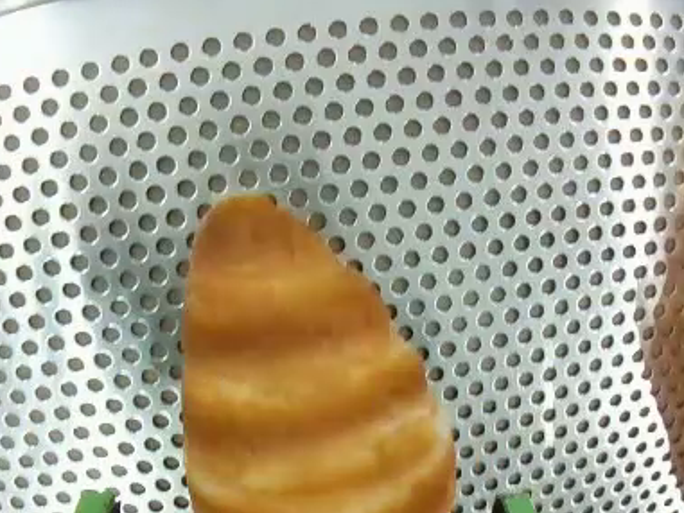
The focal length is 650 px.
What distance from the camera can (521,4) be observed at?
16.7cm

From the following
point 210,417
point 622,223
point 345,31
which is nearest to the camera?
point 210,417

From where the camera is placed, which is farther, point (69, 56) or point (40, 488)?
point (40, 488)

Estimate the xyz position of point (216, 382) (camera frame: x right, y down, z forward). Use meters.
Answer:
(-0.028, 0.028, 0.140)

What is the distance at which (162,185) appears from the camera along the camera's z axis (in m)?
0.163

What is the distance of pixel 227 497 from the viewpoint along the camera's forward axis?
0.459 ft

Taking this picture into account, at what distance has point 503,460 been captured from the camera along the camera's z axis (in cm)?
19.8

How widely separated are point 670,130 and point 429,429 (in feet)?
0.386

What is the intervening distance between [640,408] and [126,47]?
0.628ft

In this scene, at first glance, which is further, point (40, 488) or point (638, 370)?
point (638, 370)

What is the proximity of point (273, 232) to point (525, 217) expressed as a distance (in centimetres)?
7.5

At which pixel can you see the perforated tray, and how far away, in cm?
(0, 241), 15.8 cm

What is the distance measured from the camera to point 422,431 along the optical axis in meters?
0.149

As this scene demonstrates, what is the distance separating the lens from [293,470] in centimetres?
13.6

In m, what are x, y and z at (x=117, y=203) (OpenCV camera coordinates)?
(-0.058, -0.014, 0.161)

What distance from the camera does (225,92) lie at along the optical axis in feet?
0.527

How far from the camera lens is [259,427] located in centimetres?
13.7

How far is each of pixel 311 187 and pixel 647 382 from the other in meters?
0.128
